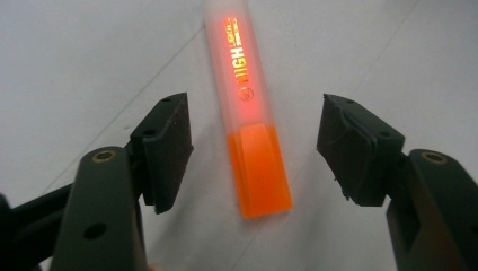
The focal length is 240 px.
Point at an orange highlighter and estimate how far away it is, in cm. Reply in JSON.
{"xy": [253, 141], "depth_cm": 11.0}
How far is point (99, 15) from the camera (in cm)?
13.6
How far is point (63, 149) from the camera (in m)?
0.118
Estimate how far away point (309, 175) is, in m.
0.124
